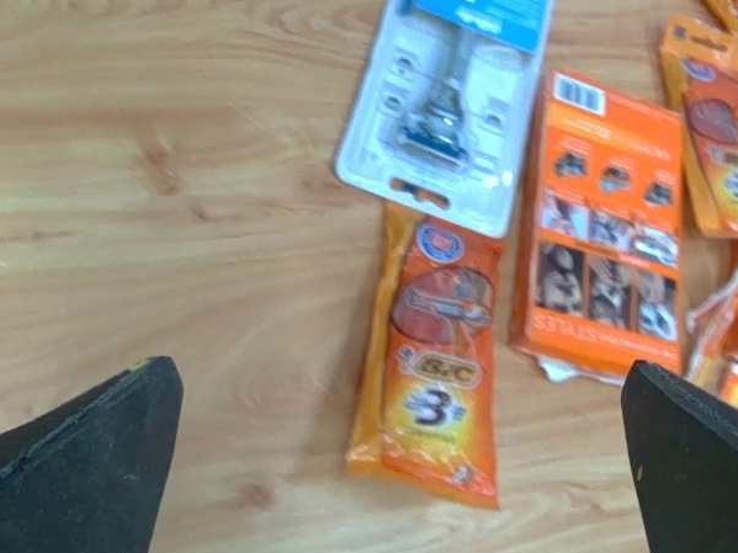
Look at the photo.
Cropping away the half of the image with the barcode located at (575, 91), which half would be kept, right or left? left
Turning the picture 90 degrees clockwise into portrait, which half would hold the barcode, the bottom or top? bottom
